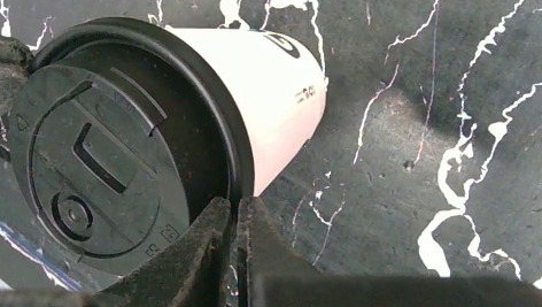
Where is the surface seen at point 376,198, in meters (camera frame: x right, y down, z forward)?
(0.053, 0.022, 0.252)

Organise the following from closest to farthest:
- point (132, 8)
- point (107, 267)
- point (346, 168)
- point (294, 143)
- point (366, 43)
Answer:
point (107, 267), point (294, 143), point (366, 43), point (346, 168), point (132, 8)

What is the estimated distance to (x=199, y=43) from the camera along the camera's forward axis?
165mm

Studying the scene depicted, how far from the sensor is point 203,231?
0.363ft

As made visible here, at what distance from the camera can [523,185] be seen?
0.220 meters

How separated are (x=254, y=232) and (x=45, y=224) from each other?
0.096m

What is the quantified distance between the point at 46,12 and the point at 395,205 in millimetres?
245

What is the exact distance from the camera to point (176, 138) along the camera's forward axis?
138 millimetres

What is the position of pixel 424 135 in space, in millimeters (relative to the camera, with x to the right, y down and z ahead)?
(71, -9, 232)

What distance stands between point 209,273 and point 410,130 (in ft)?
0.541

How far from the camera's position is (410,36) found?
222 mm

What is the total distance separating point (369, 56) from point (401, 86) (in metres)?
0.020

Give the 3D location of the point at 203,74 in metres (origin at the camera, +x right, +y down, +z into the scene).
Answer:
(-0.020, -0.023, 0.144)

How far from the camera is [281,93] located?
7.36 inches

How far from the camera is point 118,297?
0.237 feet

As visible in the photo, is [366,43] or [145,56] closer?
[145,56]

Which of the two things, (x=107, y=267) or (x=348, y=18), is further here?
(x=348, y=18)

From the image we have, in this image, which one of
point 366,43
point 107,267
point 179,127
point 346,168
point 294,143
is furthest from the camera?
point 346,168

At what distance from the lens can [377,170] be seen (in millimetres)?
248

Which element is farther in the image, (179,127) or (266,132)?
(266,132)

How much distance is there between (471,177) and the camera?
22.9cm

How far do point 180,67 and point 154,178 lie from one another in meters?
0.033

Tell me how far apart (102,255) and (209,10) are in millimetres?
149
